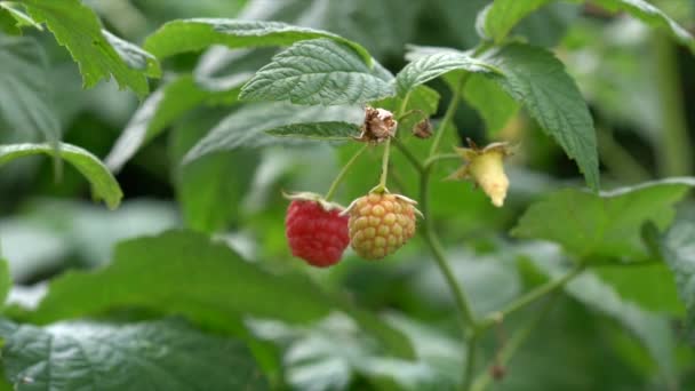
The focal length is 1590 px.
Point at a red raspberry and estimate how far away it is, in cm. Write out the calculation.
Position in the image: (316, 232)
Opposite edges: (290, 202), (340, 260)
Span in pixels = √((340 - 290)² + (260 - 202)²) = 77 px
Real span ≈ 1.8 cm
Depth = focal length · real span / span in pixels = 1590 · 1.8 / 77 = 37.2 cm
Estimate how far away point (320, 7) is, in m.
0.508
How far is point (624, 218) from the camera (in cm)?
44.4
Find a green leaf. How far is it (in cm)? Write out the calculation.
Position in the image: (194, 286)
Opposite edges: (57, 279), (404, 337)
Span in pixels = √((404 - 57)² + (337 - 279)²) = 352 px
Real span ≈ 10.3 cm
Depth = focal length · real span / span in pixels = 1590 · 10.3 / 352 = 46.5 cm
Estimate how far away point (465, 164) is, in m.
0.383
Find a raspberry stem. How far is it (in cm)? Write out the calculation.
Position in the image: (388, 150)
Opposite edges: (377, 192), (408, 92)
Span in pixels = √((408 - 377)² + (192 - 92)²) = 105 px
Real span ≈ 2.4 cm
Depth = focal length · real span / span in pixels = 1590 · 2.4 / 105 = 36.3 cm
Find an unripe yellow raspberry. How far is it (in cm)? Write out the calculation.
Position in the image: (381, 224)
Opposite edges: (351, 245), (413, 200)
Span in pixels = √((413 - 351)² + (245 - 200)²) = 77 px
Real span ≈ 1.7 cm
Depth = focal length · real span / span in pixels = 1590 · 1.7 / 77 = 35.1 cm
